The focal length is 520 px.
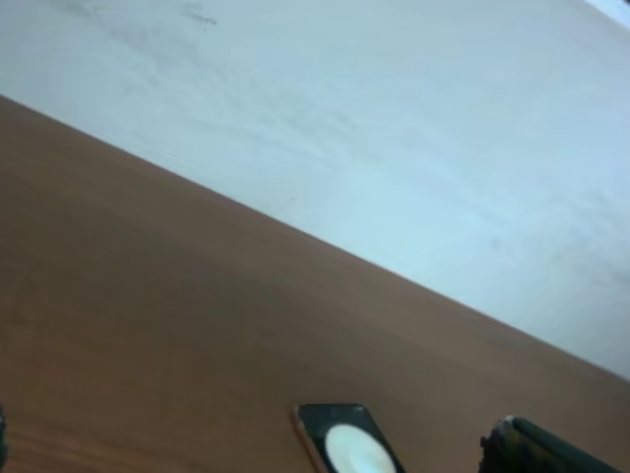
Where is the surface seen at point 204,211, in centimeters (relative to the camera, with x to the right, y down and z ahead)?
(-12.2, -2.7, 56.5)

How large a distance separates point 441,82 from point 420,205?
0.480 ft

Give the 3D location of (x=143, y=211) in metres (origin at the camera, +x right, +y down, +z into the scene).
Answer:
(-0.167, -0.024, 0.496)

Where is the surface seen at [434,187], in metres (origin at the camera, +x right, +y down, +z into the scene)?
(0.143, -0.059, 0.656)

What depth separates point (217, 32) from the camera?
1.778 ft

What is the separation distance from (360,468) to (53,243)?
0.280 metres

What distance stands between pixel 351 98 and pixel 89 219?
31.4cm

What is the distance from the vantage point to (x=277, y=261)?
0.556 m

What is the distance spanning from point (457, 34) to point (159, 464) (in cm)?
51.0

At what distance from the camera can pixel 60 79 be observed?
1.767ft

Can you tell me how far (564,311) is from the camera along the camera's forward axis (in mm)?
772

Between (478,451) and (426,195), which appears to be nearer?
(478,451)

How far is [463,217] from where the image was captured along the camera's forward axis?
2.237 ft

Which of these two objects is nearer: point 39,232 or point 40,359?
point 40,359

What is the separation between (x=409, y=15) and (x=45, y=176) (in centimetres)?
39.8

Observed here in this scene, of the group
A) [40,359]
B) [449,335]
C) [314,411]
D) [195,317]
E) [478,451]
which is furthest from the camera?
[449,335]

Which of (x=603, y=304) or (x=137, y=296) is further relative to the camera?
(x=603, y=304)

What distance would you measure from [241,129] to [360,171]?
0.150 metres

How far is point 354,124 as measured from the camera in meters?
0.608

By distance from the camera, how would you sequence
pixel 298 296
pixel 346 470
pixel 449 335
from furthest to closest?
pixel 449 335 → pixel 298 296 → pixel 346 470

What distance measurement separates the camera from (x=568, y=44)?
1.967 ft

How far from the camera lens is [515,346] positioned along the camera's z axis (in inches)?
28.09

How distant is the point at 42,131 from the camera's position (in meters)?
0.519
